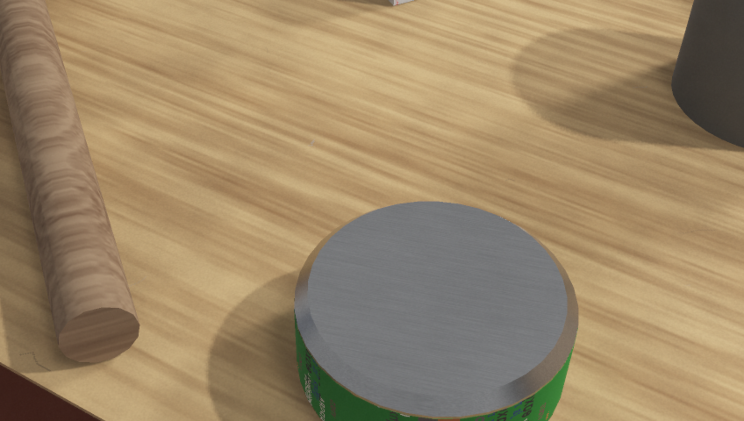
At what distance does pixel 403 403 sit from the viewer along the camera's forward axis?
0.851 feet

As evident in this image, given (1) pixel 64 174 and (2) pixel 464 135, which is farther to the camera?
(2) pixel 464 135

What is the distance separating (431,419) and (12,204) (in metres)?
0.190

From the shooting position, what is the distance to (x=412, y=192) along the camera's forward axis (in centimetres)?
37.0

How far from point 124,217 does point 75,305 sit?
0.069 m

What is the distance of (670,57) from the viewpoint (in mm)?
440

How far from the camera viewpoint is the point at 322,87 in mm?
418

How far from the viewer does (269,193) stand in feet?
1.206

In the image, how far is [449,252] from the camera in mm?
298

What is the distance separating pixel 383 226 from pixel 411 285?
2.6 cm

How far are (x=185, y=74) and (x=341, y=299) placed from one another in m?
0.180

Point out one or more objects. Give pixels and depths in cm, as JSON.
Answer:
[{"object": "can", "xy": [433, 318], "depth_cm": 27.8}]

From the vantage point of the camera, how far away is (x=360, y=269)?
0.292 meters

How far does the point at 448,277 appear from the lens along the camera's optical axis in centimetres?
29.0

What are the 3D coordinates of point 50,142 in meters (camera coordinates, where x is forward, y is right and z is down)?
(0.347, -0.116, -0.024)

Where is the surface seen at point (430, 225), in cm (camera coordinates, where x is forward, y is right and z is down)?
(30.6, 1.9, 0.5)

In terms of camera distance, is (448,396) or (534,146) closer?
(448,396)

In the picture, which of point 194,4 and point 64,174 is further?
point 194,4
